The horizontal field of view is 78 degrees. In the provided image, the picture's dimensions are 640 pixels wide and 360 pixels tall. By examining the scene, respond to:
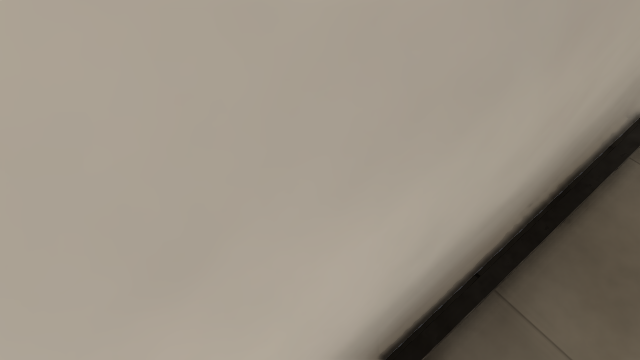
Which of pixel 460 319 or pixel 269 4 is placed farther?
pixel 460 319

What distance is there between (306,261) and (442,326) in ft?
2.504

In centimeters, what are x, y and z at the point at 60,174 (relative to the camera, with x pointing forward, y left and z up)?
(9.9, 6.5, 0.1)

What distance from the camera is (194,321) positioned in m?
0.197

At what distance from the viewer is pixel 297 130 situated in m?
0.151

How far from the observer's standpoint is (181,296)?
17.4 cm

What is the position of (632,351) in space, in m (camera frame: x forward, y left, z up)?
(0.921, -0.727, -0.399)

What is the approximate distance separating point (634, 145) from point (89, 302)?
1.310m

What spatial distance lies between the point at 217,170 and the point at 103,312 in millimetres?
69

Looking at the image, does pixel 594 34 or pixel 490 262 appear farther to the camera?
pixel 490 262

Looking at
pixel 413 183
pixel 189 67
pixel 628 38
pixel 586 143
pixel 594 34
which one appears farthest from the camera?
pixel 586 143

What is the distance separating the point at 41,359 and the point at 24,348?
0.012 meters

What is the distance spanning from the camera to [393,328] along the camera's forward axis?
0.702m

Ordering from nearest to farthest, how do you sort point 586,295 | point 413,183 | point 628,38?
point 413,183 < point 628,38 < point 586,295

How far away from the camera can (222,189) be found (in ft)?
0.474

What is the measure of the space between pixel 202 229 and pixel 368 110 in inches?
3.38

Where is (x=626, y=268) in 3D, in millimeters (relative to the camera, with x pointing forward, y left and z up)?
(1016, -786, -227)

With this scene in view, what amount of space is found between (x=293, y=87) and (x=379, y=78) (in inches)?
1.82

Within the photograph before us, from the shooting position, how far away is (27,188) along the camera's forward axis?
3.79 inches

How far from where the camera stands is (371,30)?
0.462 ft

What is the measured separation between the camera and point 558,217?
3.233ft

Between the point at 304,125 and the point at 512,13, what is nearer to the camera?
the point at 304,125

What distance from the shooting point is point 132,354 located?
17.9 cm
